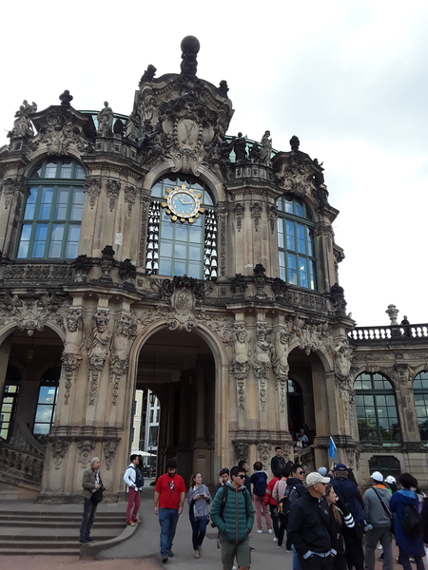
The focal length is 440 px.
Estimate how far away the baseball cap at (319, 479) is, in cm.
542.0
